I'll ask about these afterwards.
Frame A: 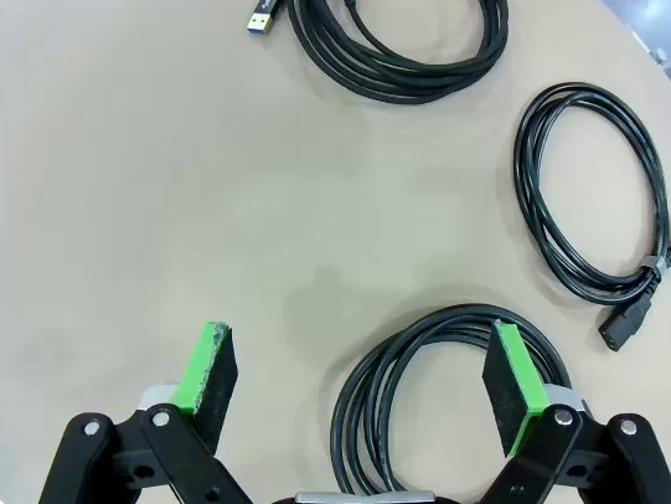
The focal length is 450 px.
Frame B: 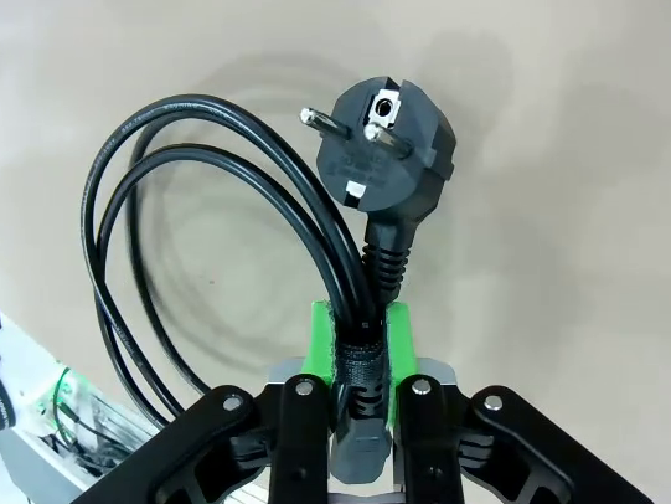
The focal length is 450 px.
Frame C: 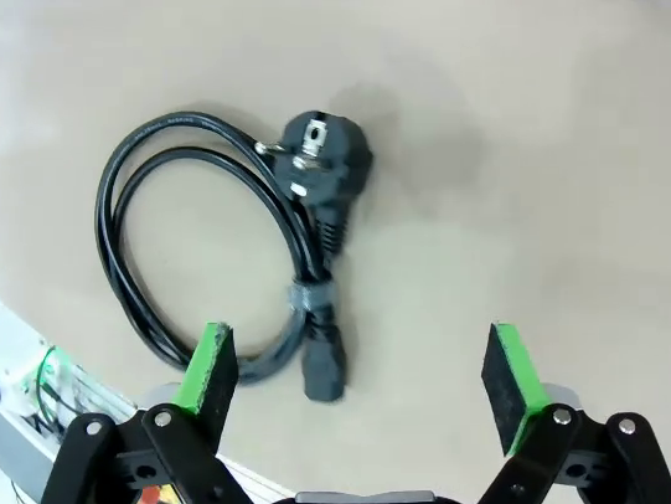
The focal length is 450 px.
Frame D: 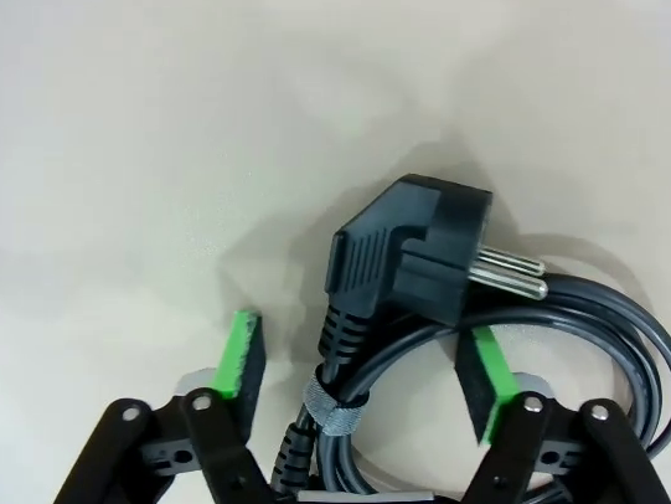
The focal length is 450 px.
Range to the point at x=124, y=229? 136 mm
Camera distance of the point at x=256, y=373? 131 mm
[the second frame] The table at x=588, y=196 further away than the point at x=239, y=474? yep
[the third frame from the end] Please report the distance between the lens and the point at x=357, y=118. 124 mm
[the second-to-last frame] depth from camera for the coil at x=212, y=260 243 mm
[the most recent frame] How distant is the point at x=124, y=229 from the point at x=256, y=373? 63 mm
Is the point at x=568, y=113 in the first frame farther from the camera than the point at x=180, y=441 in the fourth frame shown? yep
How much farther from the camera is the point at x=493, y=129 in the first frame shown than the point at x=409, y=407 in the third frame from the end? 171 mm
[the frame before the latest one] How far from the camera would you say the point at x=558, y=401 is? 101 mm
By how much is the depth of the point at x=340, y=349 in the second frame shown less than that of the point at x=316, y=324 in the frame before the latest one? 69 mm
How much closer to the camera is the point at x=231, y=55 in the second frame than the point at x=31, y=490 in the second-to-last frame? 556 mm
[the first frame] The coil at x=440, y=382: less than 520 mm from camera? yep
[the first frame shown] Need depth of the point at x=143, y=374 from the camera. 232 mm
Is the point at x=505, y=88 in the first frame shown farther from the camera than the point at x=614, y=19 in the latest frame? yep
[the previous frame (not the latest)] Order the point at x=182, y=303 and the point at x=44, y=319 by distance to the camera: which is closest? the point at x=182, y=303
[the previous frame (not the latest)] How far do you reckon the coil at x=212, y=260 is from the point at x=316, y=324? 74 mm
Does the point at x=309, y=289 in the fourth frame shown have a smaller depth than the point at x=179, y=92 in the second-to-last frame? yep
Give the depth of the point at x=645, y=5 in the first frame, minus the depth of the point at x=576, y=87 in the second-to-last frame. 1243 mm
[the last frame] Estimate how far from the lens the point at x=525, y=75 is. 110 mm
